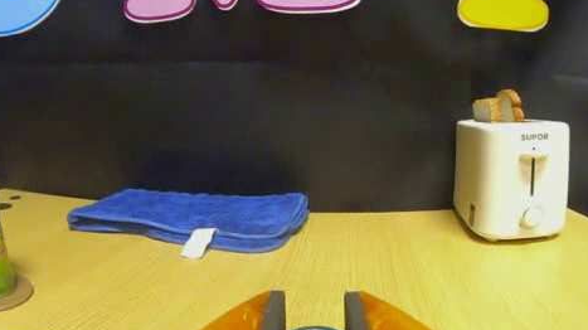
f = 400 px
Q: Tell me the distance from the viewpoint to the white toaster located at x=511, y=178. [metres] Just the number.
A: 0.46
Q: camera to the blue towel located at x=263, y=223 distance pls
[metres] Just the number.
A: 0.57
